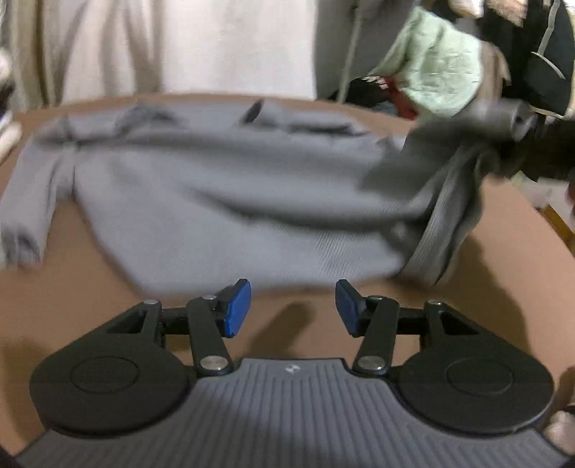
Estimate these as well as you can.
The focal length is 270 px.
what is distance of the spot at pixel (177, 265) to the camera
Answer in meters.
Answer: 0.178
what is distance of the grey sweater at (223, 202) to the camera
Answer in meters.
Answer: 0.225
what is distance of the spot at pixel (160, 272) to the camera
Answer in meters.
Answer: 0.172
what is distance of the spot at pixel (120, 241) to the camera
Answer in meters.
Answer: 0.182
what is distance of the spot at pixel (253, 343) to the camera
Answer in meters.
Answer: 0.153
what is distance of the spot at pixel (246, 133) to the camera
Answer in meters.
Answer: 0.250
